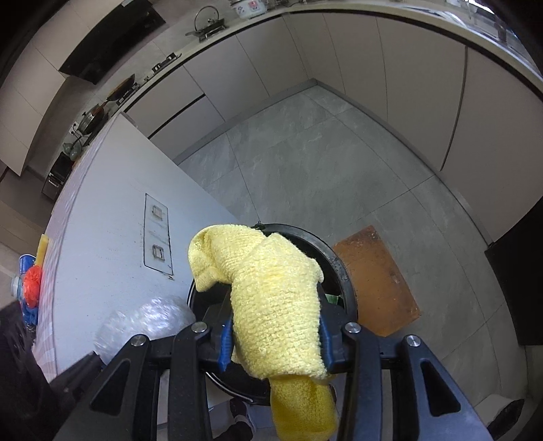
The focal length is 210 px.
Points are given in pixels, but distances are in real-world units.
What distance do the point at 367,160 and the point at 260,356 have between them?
3.952 feet

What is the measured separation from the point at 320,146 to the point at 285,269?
1.282 m

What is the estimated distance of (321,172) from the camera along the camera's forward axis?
1.130 meters

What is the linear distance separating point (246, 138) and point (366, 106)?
92.7 centimetres

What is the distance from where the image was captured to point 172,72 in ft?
3.375

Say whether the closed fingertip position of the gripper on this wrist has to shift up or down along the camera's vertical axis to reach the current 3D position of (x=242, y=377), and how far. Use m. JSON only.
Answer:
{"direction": "down", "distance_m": 0.181}

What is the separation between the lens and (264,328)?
0.256ft

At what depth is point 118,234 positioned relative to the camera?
0.281m

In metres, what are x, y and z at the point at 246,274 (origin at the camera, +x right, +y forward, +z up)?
(-0.013, 0.095, -0.019)

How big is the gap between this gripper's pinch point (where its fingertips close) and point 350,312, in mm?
127

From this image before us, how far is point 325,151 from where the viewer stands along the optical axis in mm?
1180

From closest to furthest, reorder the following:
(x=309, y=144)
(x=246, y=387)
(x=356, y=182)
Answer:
1. (x=246, y=387)
2. (x=356, y=182)
3. (x=309, y=144)

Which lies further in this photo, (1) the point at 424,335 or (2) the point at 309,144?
(2) the point at 309,144

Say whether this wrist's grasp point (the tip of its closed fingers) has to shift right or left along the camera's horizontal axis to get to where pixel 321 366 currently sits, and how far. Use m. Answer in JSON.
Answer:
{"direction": "right", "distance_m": 0.017}

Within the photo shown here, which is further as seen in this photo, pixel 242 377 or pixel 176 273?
pixel 176 273

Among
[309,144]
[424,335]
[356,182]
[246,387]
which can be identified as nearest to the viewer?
[246,387]

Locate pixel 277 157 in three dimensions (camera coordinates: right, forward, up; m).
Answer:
(0.026, 1.305, 0.506)

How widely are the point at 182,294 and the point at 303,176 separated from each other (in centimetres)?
97.6

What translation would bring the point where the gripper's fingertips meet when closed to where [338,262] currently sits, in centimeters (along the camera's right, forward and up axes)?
(7.6, 11.0, 0.4)

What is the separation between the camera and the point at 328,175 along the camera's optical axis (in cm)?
110.6

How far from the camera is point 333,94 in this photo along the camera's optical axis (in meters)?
1.392

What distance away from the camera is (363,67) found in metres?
0.779

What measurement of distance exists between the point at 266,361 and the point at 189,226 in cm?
52.8

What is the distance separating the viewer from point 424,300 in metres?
0.685

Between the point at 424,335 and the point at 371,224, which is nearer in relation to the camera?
the point at 424,335

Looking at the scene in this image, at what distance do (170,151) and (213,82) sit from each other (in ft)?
2.427

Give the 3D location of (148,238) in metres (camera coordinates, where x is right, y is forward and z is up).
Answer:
(-0.245, 0.355, -0.009)
